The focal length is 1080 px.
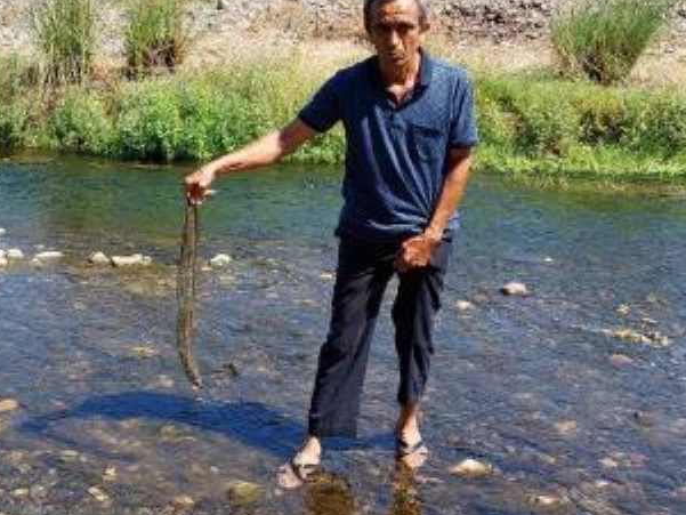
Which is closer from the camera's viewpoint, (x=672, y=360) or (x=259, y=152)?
(x=259, y=152)

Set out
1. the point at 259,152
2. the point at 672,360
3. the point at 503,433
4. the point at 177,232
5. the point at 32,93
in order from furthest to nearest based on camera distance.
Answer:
the point at 32,93
the point at 177,232
the point at 672,360
the point at 503,433
the point at 259,152

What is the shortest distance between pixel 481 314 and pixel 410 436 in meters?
2.88

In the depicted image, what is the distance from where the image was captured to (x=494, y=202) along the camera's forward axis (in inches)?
501

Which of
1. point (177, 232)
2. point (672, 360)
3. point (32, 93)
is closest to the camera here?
point (672, 360)

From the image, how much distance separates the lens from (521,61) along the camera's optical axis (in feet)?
62.8

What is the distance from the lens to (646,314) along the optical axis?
8784 millimetres

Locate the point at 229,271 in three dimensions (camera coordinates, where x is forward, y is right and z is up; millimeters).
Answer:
(9415, -994, -121)

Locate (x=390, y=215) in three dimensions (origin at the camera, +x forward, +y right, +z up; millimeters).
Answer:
(4982, 217, 195)

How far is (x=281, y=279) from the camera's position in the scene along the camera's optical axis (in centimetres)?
925

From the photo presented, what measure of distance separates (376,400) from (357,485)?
1.18m

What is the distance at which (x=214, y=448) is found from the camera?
5.76 m

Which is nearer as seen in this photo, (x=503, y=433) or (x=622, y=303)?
(x=503, y=433)

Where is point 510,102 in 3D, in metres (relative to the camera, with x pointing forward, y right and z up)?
(15.40, 2.35, 2.20)

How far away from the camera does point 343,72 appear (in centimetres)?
494

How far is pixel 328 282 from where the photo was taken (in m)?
9.23

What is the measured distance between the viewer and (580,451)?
6035mm

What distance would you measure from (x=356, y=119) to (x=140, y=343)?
315cm

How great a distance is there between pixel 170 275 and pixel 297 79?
669cm

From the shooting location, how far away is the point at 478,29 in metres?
21.2

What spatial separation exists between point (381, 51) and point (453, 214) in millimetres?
897

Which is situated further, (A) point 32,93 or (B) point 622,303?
(A) point 32,93

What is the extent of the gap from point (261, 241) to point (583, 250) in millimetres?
3129
